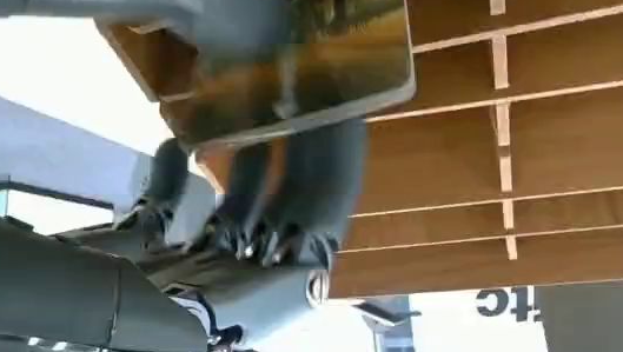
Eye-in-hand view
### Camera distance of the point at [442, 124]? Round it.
0.20 m, roughly.

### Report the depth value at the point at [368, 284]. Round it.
Roughly 0.25 m from the viewpoint.

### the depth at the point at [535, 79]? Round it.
Around 0.15 m.

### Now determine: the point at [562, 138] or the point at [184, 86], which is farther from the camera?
The point at [562, 138].

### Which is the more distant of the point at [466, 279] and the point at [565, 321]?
The farther one is the point at [565, 321].

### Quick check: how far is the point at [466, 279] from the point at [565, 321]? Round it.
Around 0.17 m, point to point.

